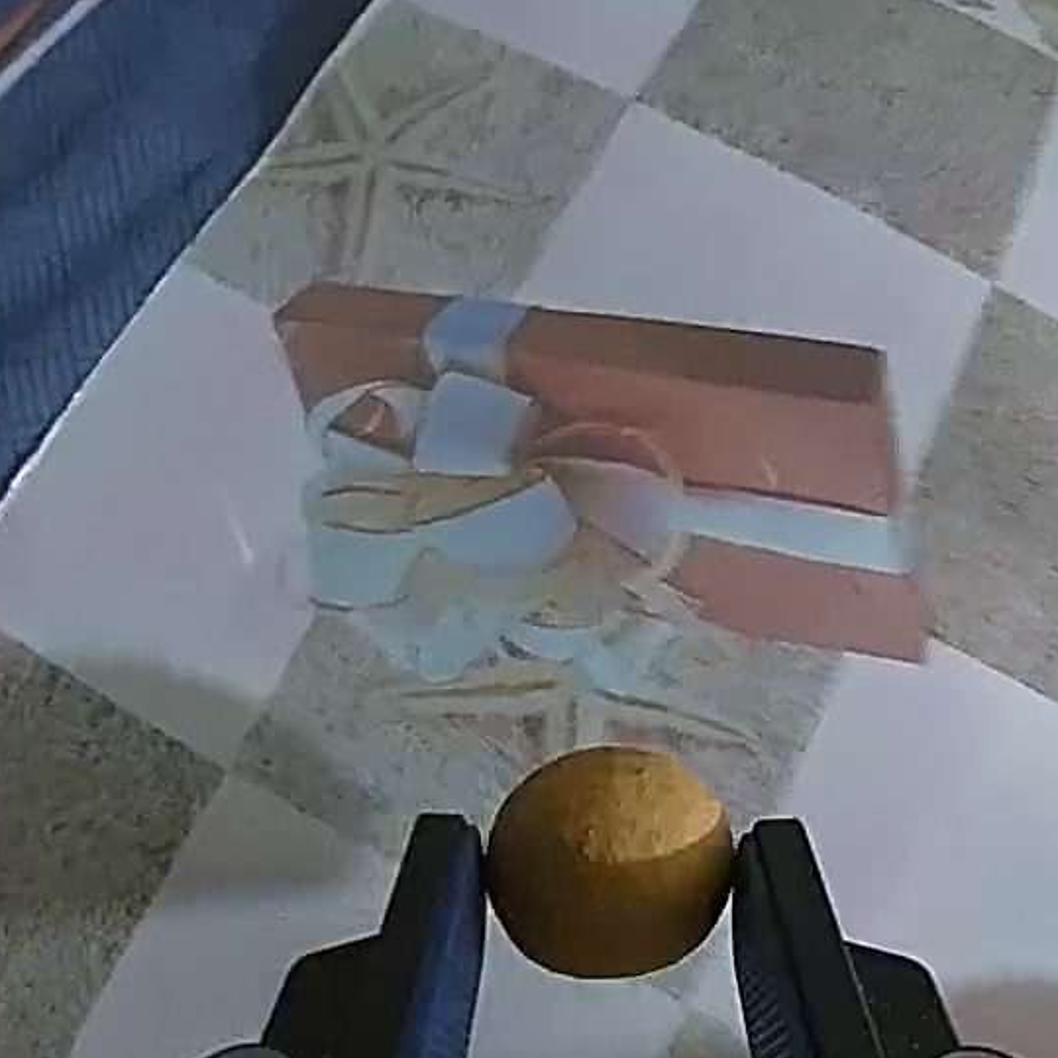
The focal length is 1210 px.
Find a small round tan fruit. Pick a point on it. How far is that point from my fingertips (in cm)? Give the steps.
Where the fingertips would meet: pixel (591, 847), depth ~ 13.1 cm
Small round tan fruit: pixel (611, 854), depth ~ 11.2 cm
Forward = object depth - fingertip depth = 11.2 - 13.1 = -1.9 cm
Right of the fingertips ~ 0.2 cm
Down from the fingertips ~ -0.4 cm
Total distance = sqrt(forward**2 + right**2 + down**2) = sqrt((-1.9)**2 + 0.2**2 + (-0.4)**2) = 2.0 cm
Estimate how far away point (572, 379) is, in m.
0.175
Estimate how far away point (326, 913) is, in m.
0.143
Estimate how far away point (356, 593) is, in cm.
15.9
